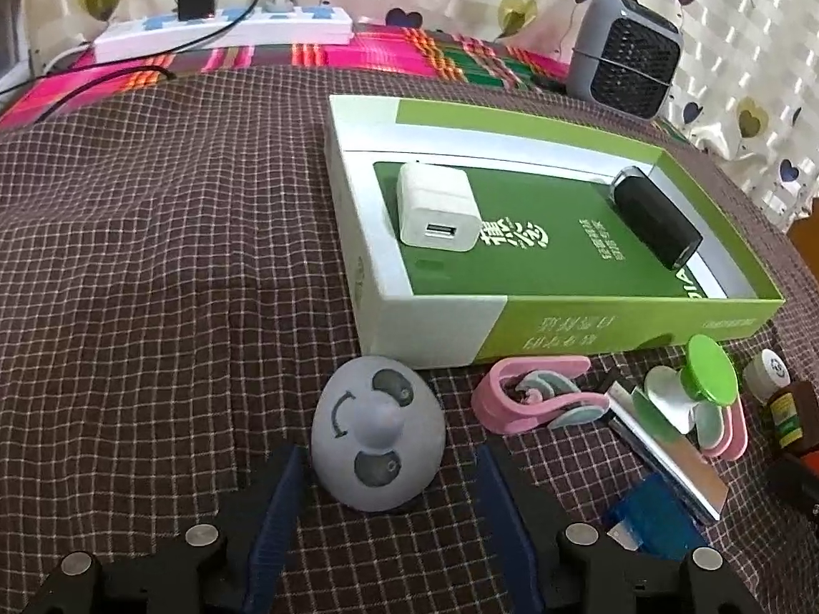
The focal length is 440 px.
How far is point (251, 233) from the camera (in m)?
0.175
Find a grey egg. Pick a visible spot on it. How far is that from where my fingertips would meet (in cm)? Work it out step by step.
Where the fingertips would meet: at (385, 450), depth ≈ 13.1 cm
Grey egg: at (378, 444), depth ≈ 11.4 cm
Ahead = object depth - fingertip depth = 11.4 - 13.1 = -1.7 cm
Right of the fingertips ≈ -0.2 cm
Down from the fingertips ≈ -0.6 cm
Straight-line distance = √(ahead² + right² + down²) = √((-1.7)² + (-0.2)² + (-0.6)²) = 1.8 cm
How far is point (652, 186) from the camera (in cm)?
21.9
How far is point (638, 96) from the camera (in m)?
0.342
